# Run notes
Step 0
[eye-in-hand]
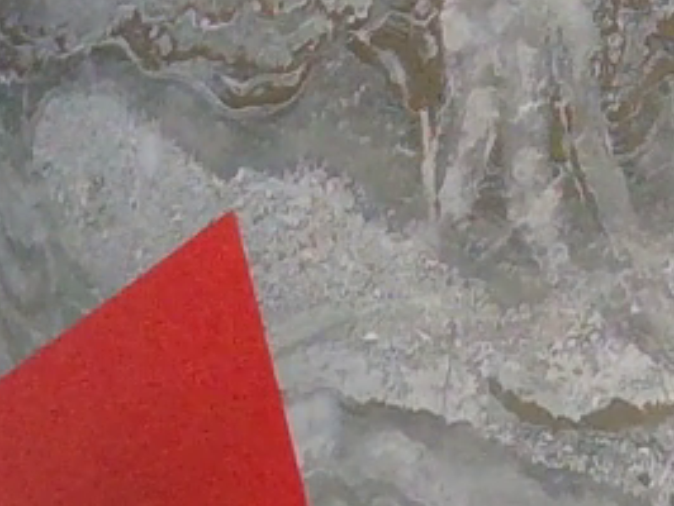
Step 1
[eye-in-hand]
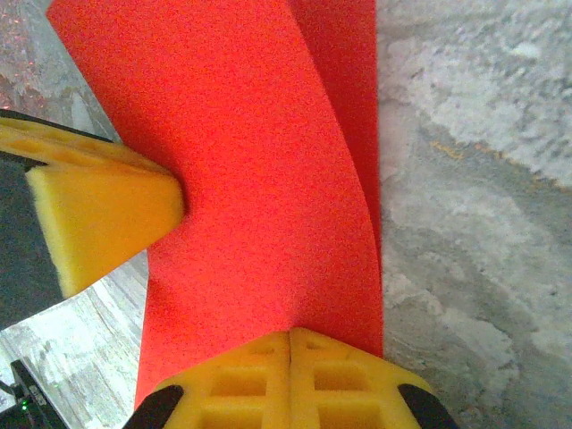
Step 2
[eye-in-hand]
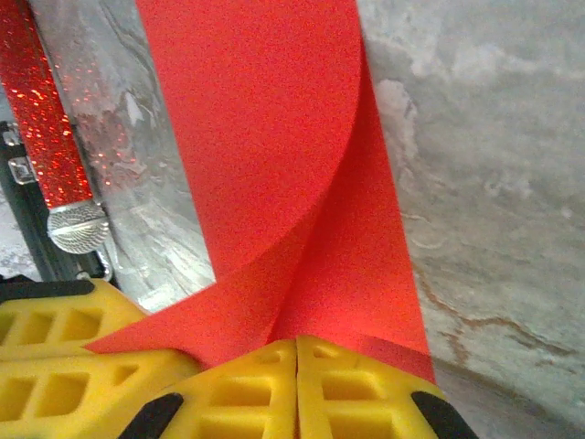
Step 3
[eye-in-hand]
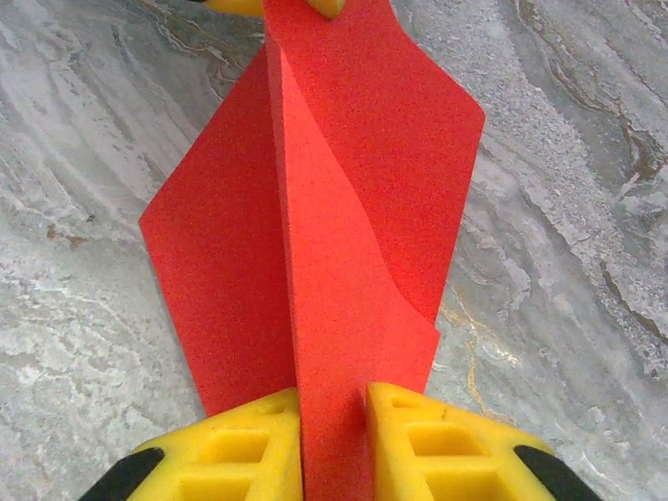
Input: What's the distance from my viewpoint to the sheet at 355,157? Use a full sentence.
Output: Looking through the camera, the sheet at 355,157 is about 147 millimetres away.
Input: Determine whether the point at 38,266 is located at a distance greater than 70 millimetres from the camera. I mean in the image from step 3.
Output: yes
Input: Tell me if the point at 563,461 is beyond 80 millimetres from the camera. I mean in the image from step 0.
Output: yes
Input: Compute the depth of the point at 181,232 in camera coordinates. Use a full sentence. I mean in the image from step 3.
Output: The point at 181,232 lies at roughly 124 millimetres from the camera.
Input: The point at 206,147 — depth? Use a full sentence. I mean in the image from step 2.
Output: In camera coordinates, the point at 206,147 has a depth of 140 millimetres.
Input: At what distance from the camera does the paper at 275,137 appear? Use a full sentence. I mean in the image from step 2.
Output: Relative to the camera, the paper at 275,137 sits at a depth of 104 millimetres.
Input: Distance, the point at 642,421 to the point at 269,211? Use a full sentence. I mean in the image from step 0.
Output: The point at 269,211 lies at a distance from the point at 642,421 of about 106 millimetres.
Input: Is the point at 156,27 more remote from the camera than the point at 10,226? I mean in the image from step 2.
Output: no
